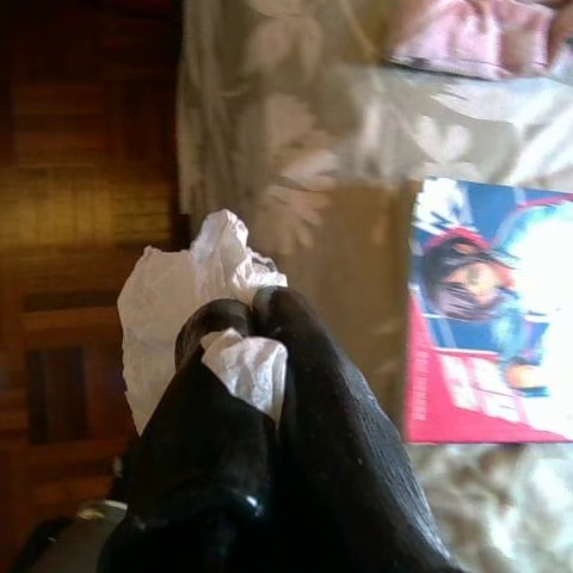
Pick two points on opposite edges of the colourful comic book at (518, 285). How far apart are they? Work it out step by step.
Real size ≈ 15.4 cm
Edge pixels: (518, 188), (518, 441)
Apparent size = 441 − 188 = 253 px
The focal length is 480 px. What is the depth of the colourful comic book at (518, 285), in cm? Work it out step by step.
Distance from the camera = focal length × real size ÷ apparent size = 480 × 15.4 ÷ 253 = 29.2 cm
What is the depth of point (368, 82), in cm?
29.6
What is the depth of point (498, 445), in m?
0.29
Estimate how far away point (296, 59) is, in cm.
31.1
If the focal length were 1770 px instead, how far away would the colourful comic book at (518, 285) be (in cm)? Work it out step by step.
Distance from the camera = focal length × real size ÷ apparent size = 1770 × 15.4 ÷ 253 = 107.7 cm
